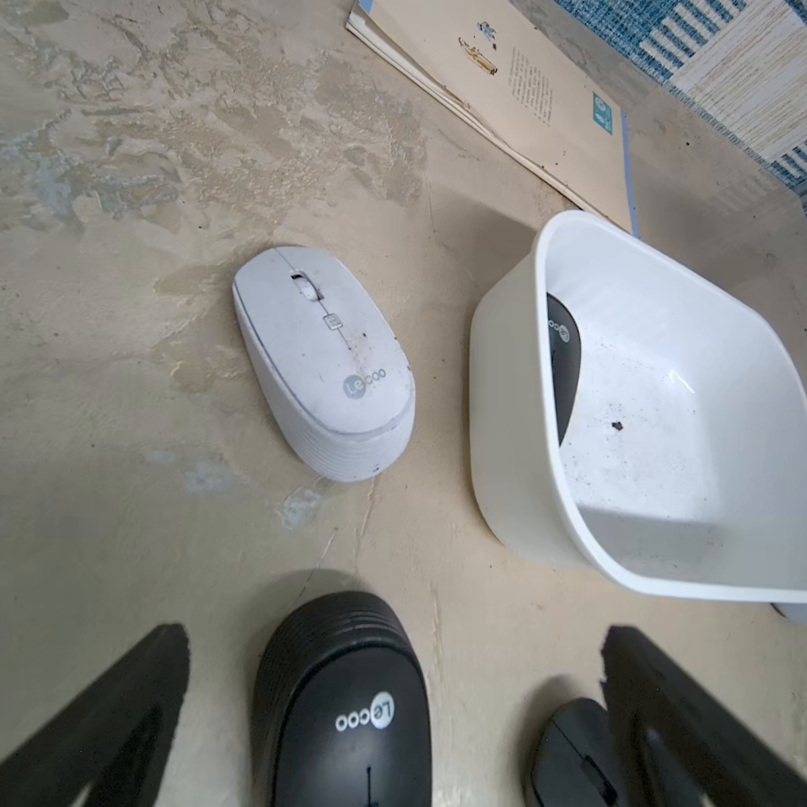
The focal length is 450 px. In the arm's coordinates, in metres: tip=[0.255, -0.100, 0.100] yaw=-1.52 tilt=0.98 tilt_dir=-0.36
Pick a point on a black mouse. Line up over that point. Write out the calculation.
Black mouse: at (338, 699)
Spot straight below the gripper: (298, 628)
Offset right in the picture ≈ 0.010 m
Offset up in the picture ≈ -0.018 m
Picture right, in the arm's axes = (cos(yaw), sin(yaw)) = (cos(-1.52), sin(-1.52)) = (0.051, -0.999)
Picture up, in the arm's axes = (-sin(yaw), cos(yaw)) = (0.999, 0.051)
Move = offset right × picture right + offset up × picture up = 0.010 × (0.051, -0.999) + (-0.018) × (0.999, 0.051) = (-0.017, -0.011) m
New position = tip + move = (0.255, -0.100) + (-0.017, -0.011) = (0.238, -0.111) m
Distance to move = √((-0.017)² + (-0.011)²) = 0.02025 m
Lined up already (within 0.02 m)? 0.02025 ≥ 0.02, so no
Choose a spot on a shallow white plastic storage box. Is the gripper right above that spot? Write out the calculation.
Shallow white plastic storage box: at (688, 500)
Spot straight below the gripper: (298, 628)
Offset right in the picture ≈ 0.272 m
Offset up in the picture ≈ 0.063 m
Picture right, in the arm's axes = (cos(yaw), sin(yaw)) = (cos(-1.52), sin(-1.52)) = (0.051, -0.999)
Picture up, in the arm's axes = (-sin(yaw), cos(yaw)) = (0.999, 0.051)
Move = offset right × picture right + offset up × picture up = 0.272 × (0.051, -0.999) + 0.063 × (0.999, 0.051) = (0.077, -0.269) m
New position = tip + move = (0.255, -0.100) + (0.077, -0.269) = (0.332, -0.369) m
Distance to move = √(0.077² + (-0.269)²) = 0.280 m
Lined up (within 0.02 m)? 0.280 ≥ 0.02, so no
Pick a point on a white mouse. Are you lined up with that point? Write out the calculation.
White mouse: at (325, 351)
Spot straight below the gripper: (298, 628)
Offset right in the picture ≈ -0.001 m
Offset up in the picture ≈ 0.090 m
Picture right, in the arm's axes = (cos(yaw), sin(yaw)) = (cos(-1.52), sin(-1.52)) = (0.051, -0.999)
Picture up, in the arm's axes = (-sin(yaw), cos(yaw)) = (0.999, 0.051)
Move = offset right × picture right + offset up × picture up = -0.001 × (0.051, -0.999) + 0.090 × (0.999, 0.051) = (0.090, 0.006) m
New position = tip + move = (0.255, -0.100) + (0.090, 0.006) = (0.345, -0.094) m
Distance to move = √(0.090² + 0.006²) = 0.090 m
Lined up (within 0.02 m)? 0.090 ≥ 0.02, so no
